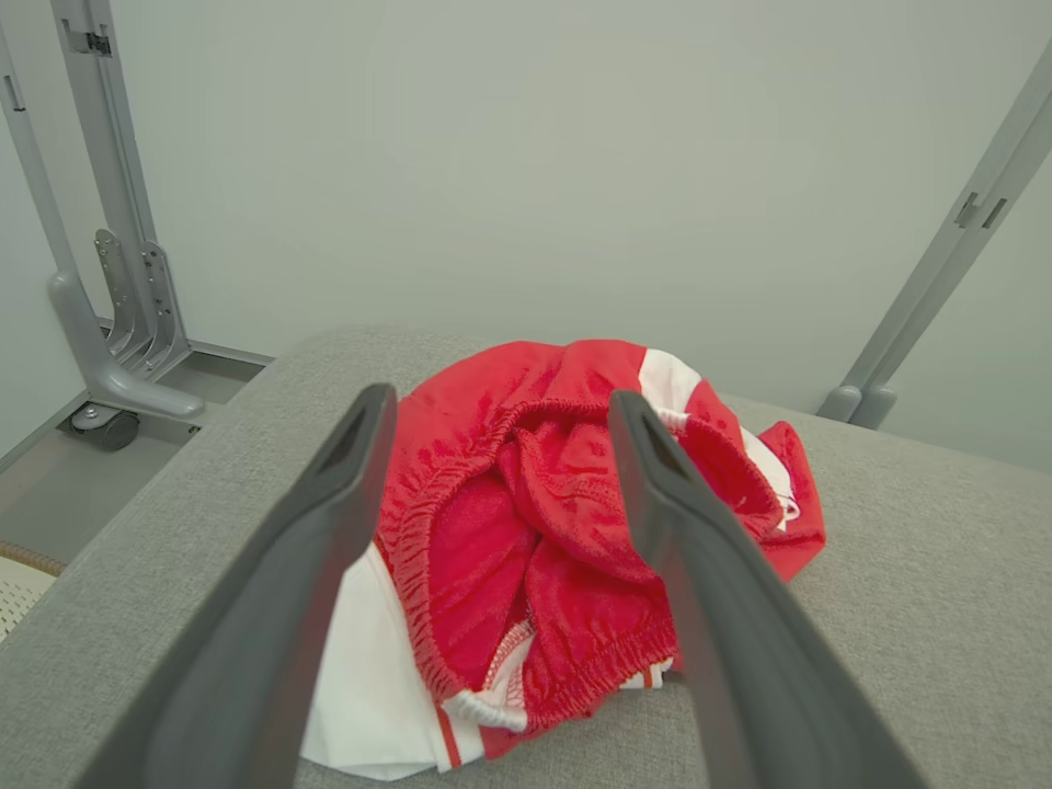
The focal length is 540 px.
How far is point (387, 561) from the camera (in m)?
0.181
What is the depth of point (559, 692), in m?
0.158
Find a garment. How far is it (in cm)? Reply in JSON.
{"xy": [502, 609], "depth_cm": 18.0}
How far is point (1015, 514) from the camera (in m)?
0.329
